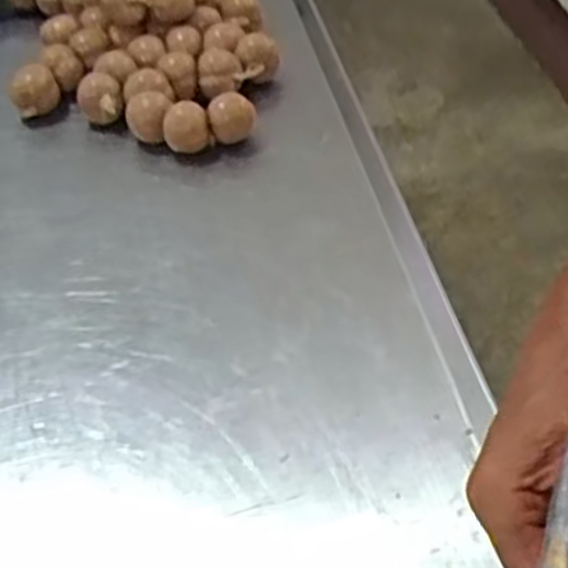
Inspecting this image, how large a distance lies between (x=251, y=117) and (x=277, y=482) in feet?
0.934

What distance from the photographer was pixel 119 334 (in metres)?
0.510

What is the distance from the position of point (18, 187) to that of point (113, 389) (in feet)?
0.649

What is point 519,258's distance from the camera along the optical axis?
1.640m

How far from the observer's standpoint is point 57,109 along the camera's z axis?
2.150 feet

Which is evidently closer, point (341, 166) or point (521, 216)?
point (341, 166)

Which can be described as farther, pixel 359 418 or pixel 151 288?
pixel 151 288

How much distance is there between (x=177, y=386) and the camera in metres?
0.483

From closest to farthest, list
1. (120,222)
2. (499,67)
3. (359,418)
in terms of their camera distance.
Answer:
(359,418), (120,222), (499,67)

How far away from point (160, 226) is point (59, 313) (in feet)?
0.300

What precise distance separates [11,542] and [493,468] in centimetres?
24.4

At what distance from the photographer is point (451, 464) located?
44.5 cm

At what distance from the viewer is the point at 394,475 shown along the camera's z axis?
440 millimetres

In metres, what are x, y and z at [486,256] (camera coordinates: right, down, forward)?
(0.387, -0.052, 1.639)

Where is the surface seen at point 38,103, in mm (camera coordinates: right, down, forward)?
(-186, -136, 642)

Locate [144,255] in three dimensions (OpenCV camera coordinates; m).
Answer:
(-0.090, -0.018, 0.552)

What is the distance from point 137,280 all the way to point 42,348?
0.239 feet

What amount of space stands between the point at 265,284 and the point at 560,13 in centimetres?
176.5

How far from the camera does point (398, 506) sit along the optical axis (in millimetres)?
432

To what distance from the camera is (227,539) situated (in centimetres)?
42.4

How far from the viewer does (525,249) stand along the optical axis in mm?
1674

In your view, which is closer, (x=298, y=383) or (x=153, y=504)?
(x=153, y=504)

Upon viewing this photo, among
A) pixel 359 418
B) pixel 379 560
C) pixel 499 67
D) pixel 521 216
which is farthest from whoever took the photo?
pixel 499 67
